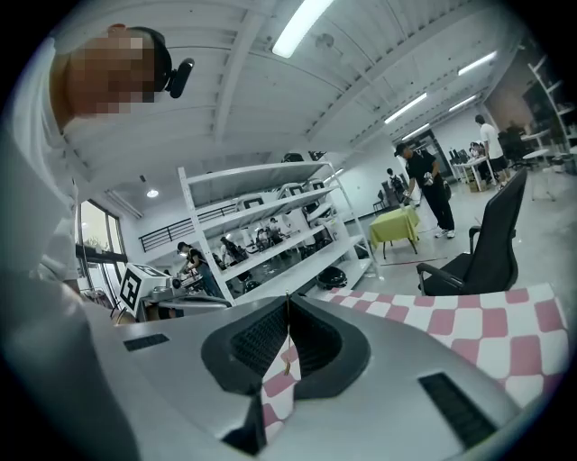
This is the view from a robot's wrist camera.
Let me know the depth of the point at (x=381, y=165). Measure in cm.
416.6 cm, roughly.
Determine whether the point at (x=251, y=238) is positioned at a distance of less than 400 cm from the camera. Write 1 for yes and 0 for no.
0
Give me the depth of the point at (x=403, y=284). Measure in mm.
Somewhere near 1285 mm.
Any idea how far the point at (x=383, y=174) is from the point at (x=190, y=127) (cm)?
Straight line: 561.9 cm.
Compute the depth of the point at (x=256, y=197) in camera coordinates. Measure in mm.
Estimated at 1488 mm.
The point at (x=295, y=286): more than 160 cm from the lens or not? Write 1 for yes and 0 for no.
0
